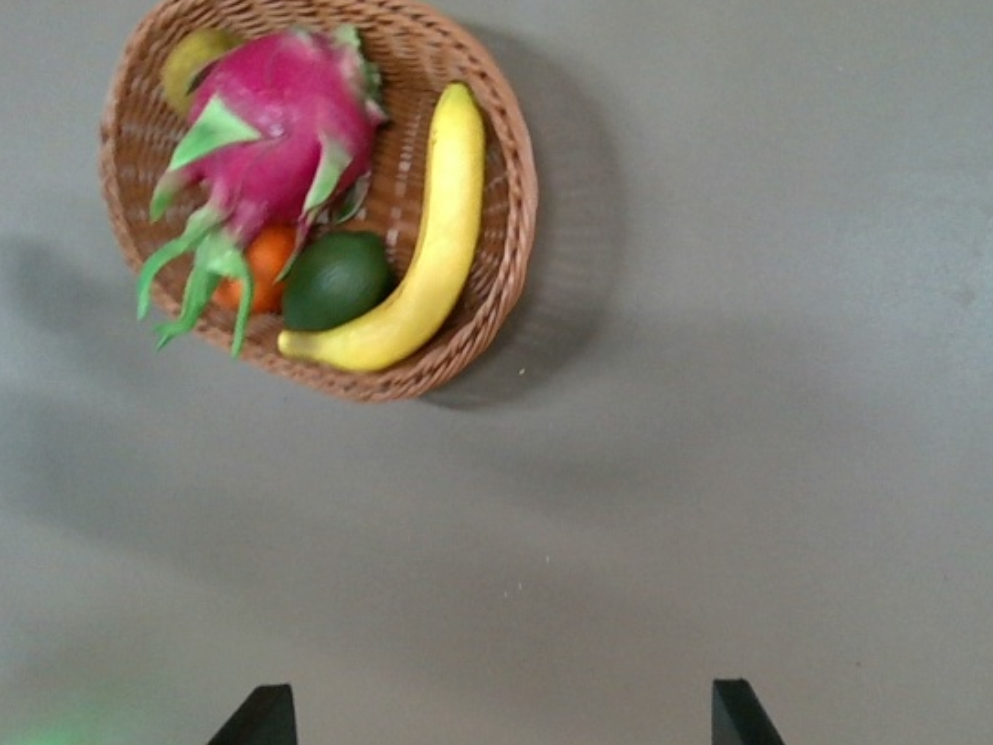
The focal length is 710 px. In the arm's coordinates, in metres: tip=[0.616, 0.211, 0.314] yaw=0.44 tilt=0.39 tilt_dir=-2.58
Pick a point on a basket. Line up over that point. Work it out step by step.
Basket: pixel (423, 50)
Where the gripper would land: (714, 454)
Offset right in the image ≈ -0.170 m
Offset up in the image ≈ 0.248 m
Image right, in the arm's axes = (cos(yaw), sin(yaw)) = (cos(0.44), sin(0.44)) = (0.905, 0.426)
Image up, in the arm's axes = (-sin(yaw), cos(yaw)) = (-0.426, 0.905)
Move = offset right * image right + offset up * image up = -0.170 * (0.905, 0.426) + 0.248 * (-0.426, 0.905) = (-0.259, 0.152) m
Goal = tip + move = (0.616, 0.211) + (-0.259, 0.152) = (0.357, 0.363) m
Length of the move = sqrt((-0.259)^2 + 0.152^2) = 0.300 m
Lined up before the move (within 0.02 m)? 0.300 >= 0.02, so no
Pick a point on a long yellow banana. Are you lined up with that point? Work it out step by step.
Long yellow banana: pixel (386, 334)
Where the gripper would land: (714, 454)
Offset right in the image ≈ -0.194 m
Offset up in the image ≈ 0.079 m
Image right, in the arm's axes = (cos(yaw), sin(yaw)) = (cos(0.44), sin(0.44)) = (0.905, 0.426)
Image up, in the arm's axes = (-sin(yaw), cos(yaw)) = (-0.426, 0.905)
Move = offset right * image right + offset up * image up = -0.194 * (0.905, 0.426) + 0.079 * (-0.426, 0.905) = (-0.209, -0.011) m
Goal = tip + move = (0.616, 0.211) + (-0.209, -0.011) = (0.407, 0.200) m
Length of the move = sqrt((-0.209)^2 + (-0.011)^2) = 0.209 m
Lined up (within 0.02 m)? 0.209 >= 0.02, so no
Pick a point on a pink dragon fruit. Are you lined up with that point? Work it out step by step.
Pink dragon fruit: pixel (288, 112)
Where the gripper would land: (714, 454)
Offset right in the image ≈ -0.237 m
Offset up in the image ≈ 0.209 m
Image right, in the arm's axes = (cos(yaw), sin(yaw)) = (cos(0.44), sin(0.44)) = (0.905, 0.426)
Image up, in the arm's axes = (-sin(yaw), cos(yaw)) = (-0.426, 0.905)
Move = offset right * image right + offset up * image up = -0.237 * (0.905, 0.426) + 0.209 * (-0.426, 0.905) = (-0.304, 0.088) m
Goal = tip + move = (0.616, 0.211) + (-0.304, 0.088) = (0.312, 0.299) m
Length of the move = sqrt((-0.304)^2 + 0.088^2) = 0.316 m
Lined up (within 0.02 m)? 0.316 >= 0.02, so no
